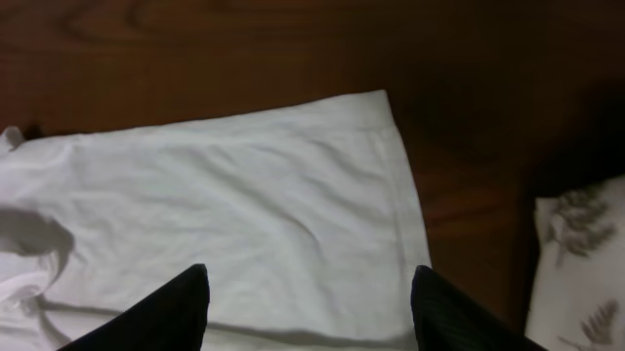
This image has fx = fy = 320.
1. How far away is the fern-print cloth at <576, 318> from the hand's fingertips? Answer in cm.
20.5 cm
